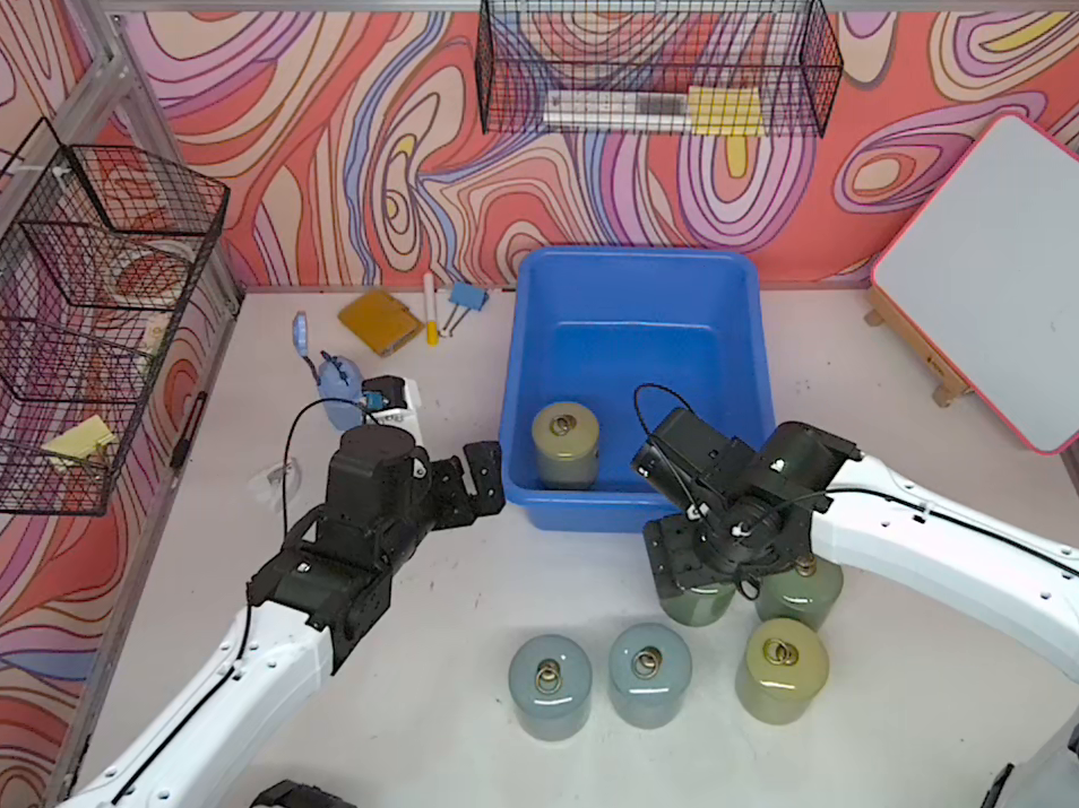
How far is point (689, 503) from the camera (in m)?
0.629
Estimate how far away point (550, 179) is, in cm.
113.1
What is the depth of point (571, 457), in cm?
95.6
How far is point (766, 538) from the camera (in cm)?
55.1
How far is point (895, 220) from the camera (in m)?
1.156
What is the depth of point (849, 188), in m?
1.144
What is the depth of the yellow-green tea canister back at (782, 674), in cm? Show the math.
Endpoints: (735, 674), (828, 674)
Actual size ≈ 8.8 cm
Size in pixels = 828 − 735 = 93 px
Focal length ≈ 830 px
Distance = focal length × actual size ÷ size in pixels = 830 × 8.8 ÷ 93 = 78.5 cm
